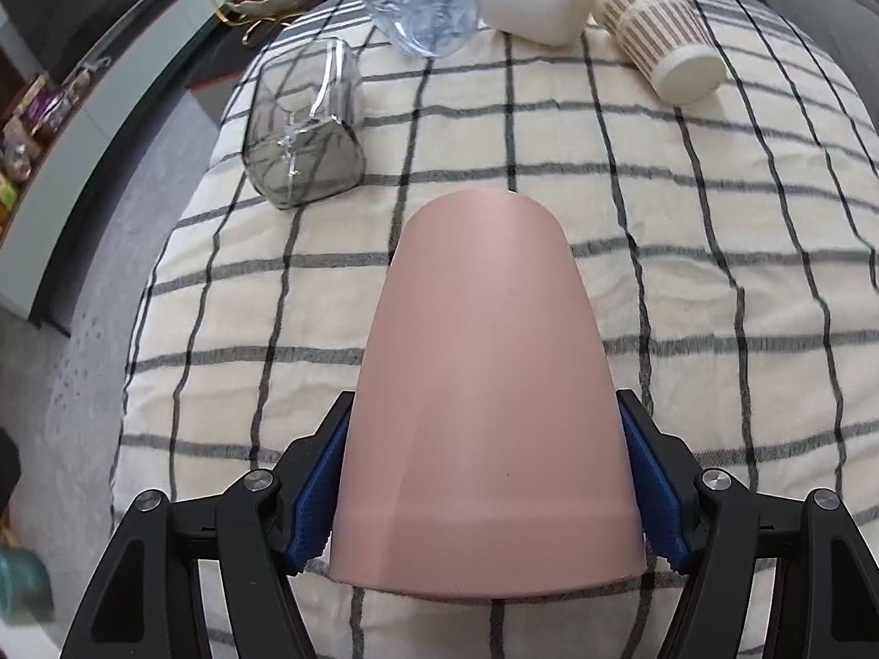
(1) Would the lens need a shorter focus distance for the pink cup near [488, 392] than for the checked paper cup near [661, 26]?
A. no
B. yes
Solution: B
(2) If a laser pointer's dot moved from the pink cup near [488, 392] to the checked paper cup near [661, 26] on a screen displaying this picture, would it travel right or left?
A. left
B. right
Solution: B
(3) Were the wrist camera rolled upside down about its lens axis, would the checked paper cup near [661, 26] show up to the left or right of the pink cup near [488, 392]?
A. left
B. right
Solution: A
